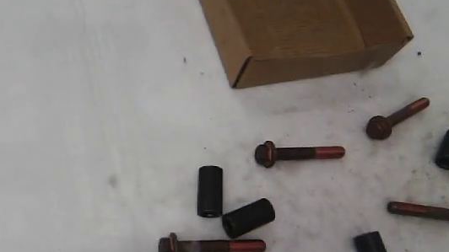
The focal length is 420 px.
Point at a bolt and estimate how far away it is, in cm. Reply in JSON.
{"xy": [170, 247], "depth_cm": 26.3}
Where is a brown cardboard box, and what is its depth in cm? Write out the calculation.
Location: (273, 36)
Endpoints: (214, 40), (410, 40)
Apparent size = 410 − 214 = 196 px
Physical size ≈ 16.1 cm
Distance from the camera = focal length × physical size / apparent size = 420 × 16.1 / 196 = 34.5 cm
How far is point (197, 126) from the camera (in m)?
0.316
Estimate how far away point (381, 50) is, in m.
0.349
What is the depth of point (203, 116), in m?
0.320
